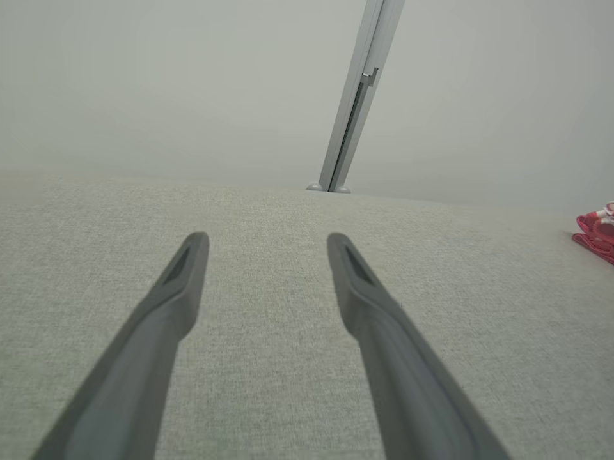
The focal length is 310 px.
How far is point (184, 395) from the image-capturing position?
164 millimetres

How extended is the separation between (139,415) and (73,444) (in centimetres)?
1.2

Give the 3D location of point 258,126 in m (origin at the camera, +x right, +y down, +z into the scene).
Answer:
(-0.100, -0.212, 0.632)

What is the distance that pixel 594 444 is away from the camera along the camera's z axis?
0.198 meters

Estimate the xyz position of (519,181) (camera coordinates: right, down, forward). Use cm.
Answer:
(54.7, -12.6, 85.2)

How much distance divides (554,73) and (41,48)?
101.4cm

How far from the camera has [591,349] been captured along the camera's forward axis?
0.868 feet

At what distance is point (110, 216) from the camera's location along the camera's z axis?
10.98 inches

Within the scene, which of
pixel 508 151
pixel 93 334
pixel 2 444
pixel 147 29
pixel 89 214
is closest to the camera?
pixel 2 444

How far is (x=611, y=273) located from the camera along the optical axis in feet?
1.281

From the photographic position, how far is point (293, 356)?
0.198 metres

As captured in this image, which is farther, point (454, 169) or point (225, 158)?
point (454, 169)

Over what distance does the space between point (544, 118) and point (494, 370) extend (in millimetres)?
767

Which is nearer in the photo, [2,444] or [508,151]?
[2,444]

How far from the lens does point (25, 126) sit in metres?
0.538

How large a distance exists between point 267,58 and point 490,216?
1.499 ft

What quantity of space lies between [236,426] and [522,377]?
0.636ft

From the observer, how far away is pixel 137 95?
1.813 ft

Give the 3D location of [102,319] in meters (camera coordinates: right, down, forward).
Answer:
(-0.129, 0.057, 0.187)

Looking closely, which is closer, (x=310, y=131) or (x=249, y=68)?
(x=249, y=68)

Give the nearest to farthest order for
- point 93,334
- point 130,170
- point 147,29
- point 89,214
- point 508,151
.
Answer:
point 93,334, point 89,214, point 147,29, point 130,170, point 508,151

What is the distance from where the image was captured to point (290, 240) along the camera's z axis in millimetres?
301

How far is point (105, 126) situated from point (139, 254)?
1.556 feet
